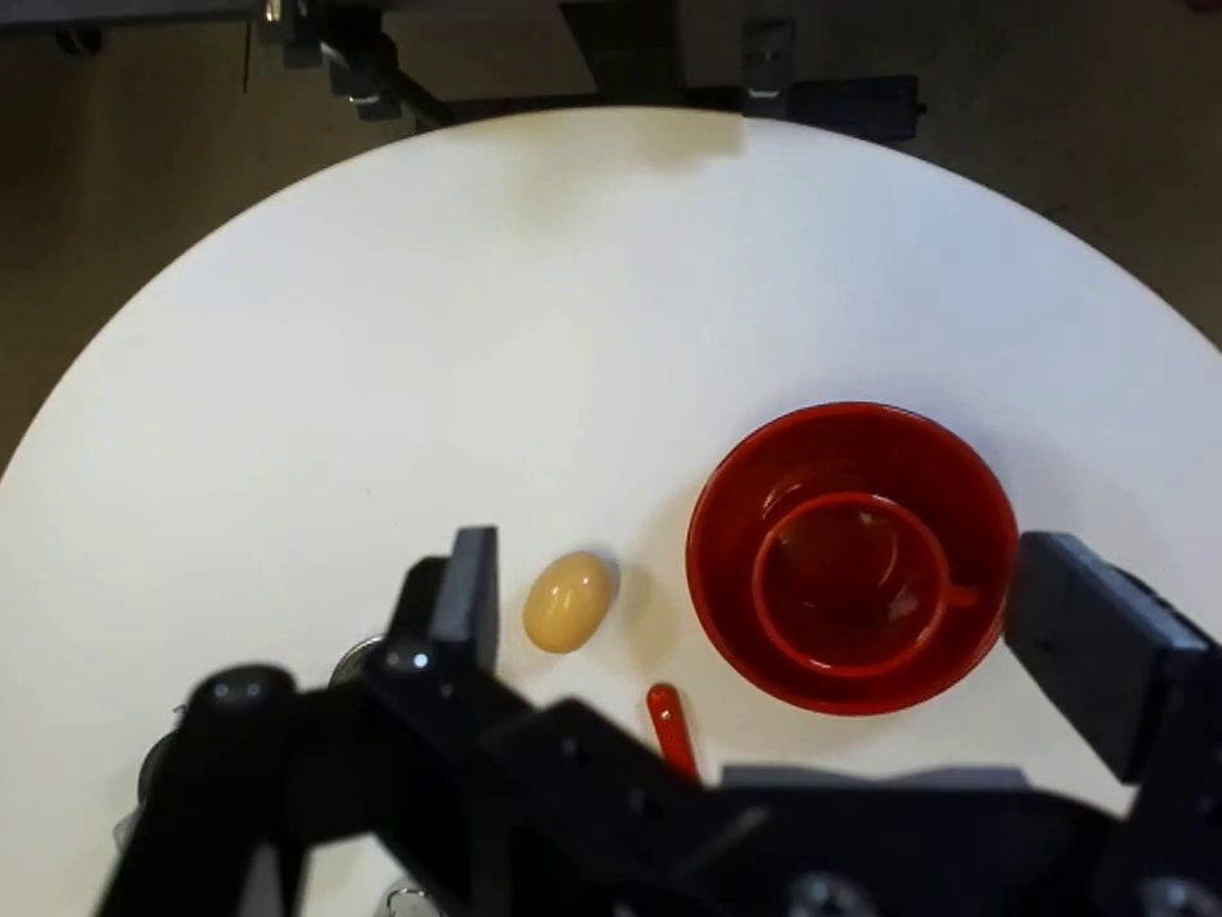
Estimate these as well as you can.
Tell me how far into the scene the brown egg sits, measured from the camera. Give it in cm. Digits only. 51.8
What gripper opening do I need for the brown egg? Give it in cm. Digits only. 4.4
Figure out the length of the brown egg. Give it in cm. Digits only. 6.2
